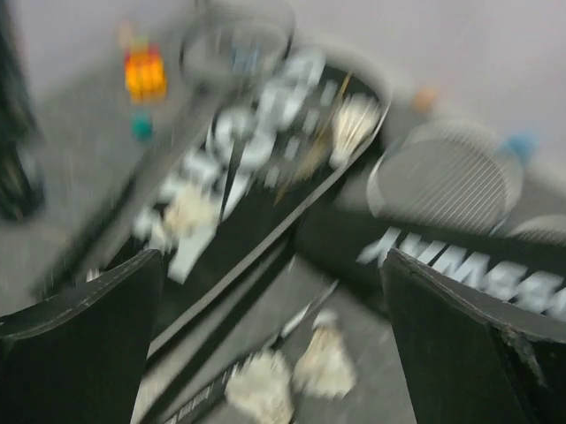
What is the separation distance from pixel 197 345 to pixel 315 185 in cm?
26.4

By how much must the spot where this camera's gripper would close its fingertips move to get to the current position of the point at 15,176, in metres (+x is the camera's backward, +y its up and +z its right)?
(-0.135, 0.045, -0.199)

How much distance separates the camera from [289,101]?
636 millimetres

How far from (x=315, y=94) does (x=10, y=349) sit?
63.1 cm

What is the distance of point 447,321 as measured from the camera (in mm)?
94

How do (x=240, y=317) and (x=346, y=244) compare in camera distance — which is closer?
(x=240, y=317)

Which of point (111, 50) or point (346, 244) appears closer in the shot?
point (346, 244)

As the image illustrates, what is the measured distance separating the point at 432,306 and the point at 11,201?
0.327m

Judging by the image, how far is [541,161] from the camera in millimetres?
604

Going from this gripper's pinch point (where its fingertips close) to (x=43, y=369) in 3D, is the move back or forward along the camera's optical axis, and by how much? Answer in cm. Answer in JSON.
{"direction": "back", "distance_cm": 7.7}

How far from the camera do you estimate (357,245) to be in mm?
495

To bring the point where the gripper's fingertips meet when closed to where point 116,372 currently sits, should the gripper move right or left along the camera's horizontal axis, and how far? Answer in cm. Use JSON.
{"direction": "left", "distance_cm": 4.2}

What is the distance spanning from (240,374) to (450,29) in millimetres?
562

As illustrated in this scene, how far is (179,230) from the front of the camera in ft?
1.643

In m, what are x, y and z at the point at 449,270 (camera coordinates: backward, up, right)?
(-0.489, -0.075, 0.212)

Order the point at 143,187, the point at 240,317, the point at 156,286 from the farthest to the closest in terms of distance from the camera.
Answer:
the point at 143,187
the point at 240,317
the point at 156,286

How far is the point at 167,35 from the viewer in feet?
2.406

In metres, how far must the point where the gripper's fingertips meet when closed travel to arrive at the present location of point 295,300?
0.339

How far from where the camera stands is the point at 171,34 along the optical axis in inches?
28.98

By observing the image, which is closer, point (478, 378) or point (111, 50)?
point (478, 378)

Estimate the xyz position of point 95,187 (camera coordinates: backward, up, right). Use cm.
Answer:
(-54.7, 3.5, -27.2)

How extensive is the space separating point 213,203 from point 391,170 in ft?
0.886

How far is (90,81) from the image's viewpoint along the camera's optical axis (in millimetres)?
660

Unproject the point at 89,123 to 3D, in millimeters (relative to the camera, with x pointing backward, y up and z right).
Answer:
(-611, 144, -313)

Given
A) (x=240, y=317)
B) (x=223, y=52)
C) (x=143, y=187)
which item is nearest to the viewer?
(x=240, y=317)

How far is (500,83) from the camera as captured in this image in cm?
57.9

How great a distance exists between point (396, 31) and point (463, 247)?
0.372 m
